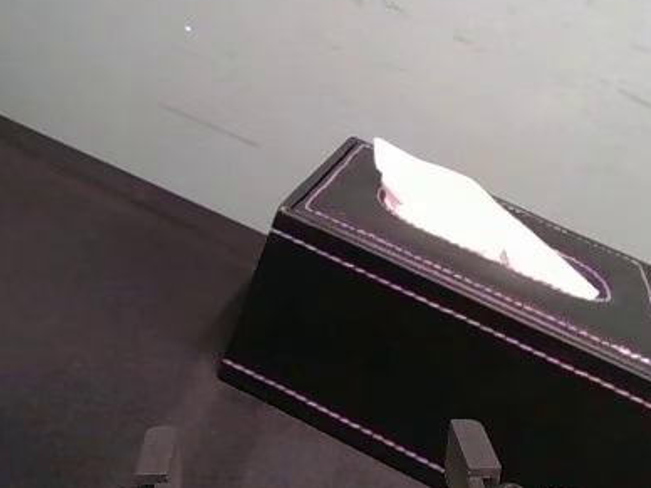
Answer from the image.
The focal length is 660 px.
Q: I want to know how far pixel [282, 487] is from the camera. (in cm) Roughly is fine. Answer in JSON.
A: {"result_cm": 27}
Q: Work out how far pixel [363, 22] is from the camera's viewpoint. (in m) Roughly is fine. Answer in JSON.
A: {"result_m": 0.62}
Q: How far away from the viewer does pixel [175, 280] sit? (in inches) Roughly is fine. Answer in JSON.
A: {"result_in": 14}
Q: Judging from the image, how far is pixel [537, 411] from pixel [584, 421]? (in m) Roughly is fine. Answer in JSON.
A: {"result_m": 0.02}
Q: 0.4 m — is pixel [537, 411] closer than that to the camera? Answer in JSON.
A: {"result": true}
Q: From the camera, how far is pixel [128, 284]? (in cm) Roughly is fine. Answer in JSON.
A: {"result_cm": 35}
